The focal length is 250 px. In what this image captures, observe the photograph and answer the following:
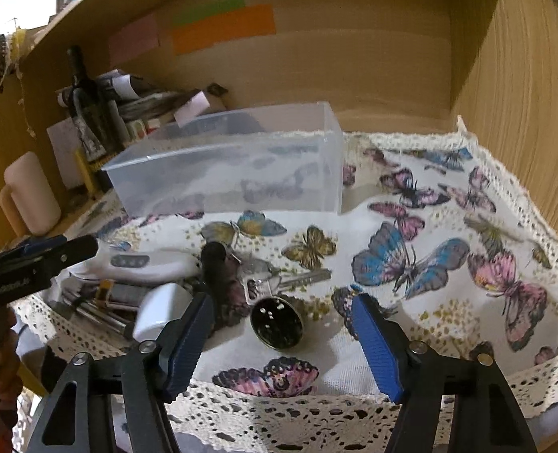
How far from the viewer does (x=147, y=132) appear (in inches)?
14.61

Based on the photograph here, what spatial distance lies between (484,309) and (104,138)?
20.06 inches

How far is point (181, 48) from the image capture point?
0.361 metres

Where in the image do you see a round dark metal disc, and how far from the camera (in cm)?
(276, 323), 11.4 cm

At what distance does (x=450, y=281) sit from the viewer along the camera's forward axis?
122mm

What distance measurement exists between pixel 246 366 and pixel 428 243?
16.4cm

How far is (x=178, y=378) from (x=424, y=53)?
502 mm

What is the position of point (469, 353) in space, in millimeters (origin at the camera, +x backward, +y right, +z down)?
(-95, 108, 71)

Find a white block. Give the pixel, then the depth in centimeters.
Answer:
[160,312], 11.6 centimeters

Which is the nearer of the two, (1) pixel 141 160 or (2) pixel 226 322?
(2) pixel 226 322

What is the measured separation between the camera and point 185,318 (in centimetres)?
8.3

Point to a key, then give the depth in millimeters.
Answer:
(288, 281), 168 millimeters

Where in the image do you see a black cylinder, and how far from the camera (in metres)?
(216,267), 0.170 metres

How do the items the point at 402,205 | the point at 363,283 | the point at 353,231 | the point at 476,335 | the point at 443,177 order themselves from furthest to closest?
the point at 443,177
the point at 402,205
the point at 353,231
the point at 363,283
the point at 476,335

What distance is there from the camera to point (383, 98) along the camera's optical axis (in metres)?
0.367

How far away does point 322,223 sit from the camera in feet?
0.697

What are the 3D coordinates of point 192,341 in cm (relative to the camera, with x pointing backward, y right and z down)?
(-7.7, -3.1, 4.0)

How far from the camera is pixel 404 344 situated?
6.8 centimetres

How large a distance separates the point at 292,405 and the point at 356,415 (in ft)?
0.099

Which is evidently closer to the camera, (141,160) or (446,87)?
(141,160)

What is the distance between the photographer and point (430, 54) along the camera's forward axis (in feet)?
0.949
